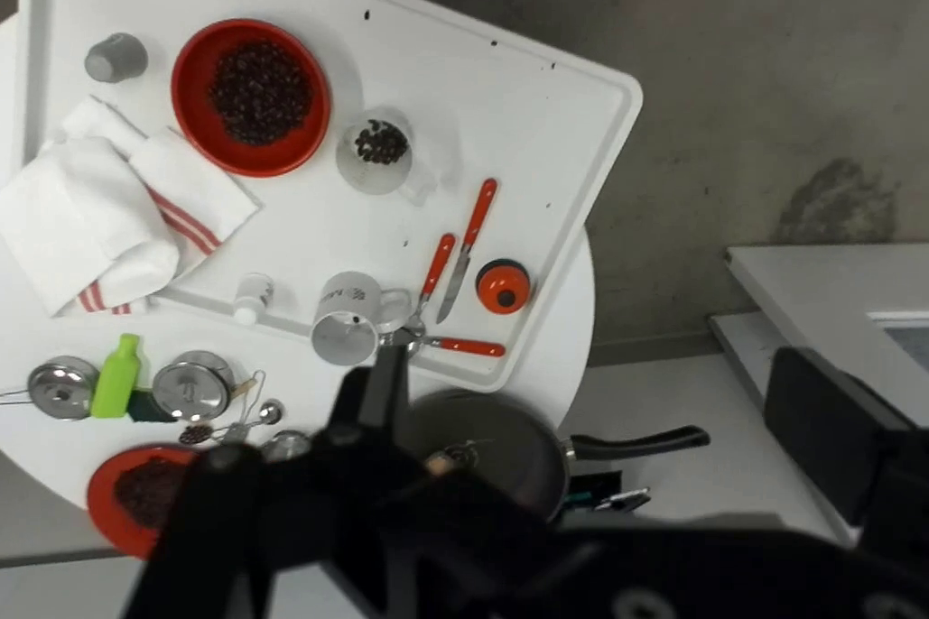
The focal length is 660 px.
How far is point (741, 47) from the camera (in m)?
1.466
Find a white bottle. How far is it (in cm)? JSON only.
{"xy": [254, 298], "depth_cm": 81.3}
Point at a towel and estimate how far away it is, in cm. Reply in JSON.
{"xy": [89, 212], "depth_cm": 71.7}
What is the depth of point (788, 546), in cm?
9.3
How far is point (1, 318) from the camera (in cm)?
86.9
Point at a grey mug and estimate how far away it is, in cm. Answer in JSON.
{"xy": [348, 317], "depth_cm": 80.8}
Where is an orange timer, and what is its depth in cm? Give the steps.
Pixel: (504, 287)
Edge pixels: (475, 286), (531, 286)
Apparent size = 531 - 475 = 56 px
Physical size ≈ 7.0 cm
Depth = focal length · physical size / apparent size = 660 · 7.0 / 56 = 82.5 cm
